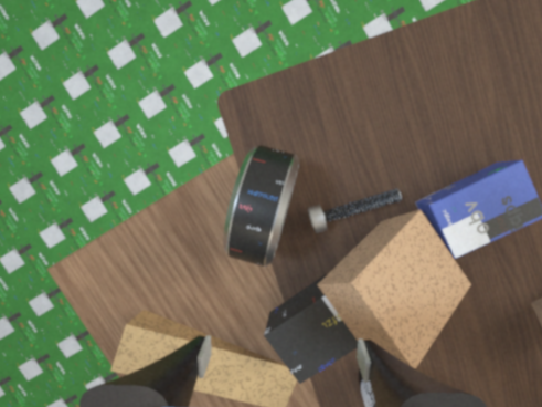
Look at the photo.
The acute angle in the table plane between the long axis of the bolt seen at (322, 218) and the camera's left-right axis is 17 deg.
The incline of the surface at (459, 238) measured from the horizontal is 0 deg.
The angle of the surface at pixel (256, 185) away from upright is 68 deg.
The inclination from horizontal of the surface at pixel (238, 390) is 11 deg.
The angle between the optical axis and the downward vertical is 7 deg.
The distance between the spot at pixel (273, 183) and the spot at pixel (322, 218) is 7 centimeters.
